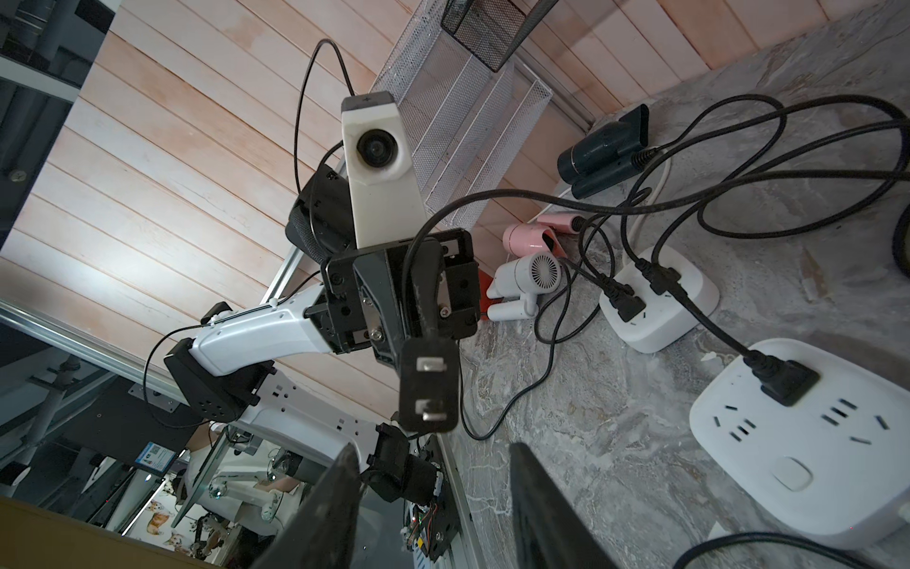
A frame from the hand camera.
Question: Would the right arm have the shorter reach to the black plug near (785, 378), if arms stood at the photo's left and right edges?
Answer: yes

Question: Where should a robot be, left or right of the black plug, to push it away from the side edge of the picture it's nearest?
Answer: right

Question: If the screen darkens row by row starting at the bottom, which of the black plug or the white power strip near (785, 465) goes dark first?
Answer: the white power strip

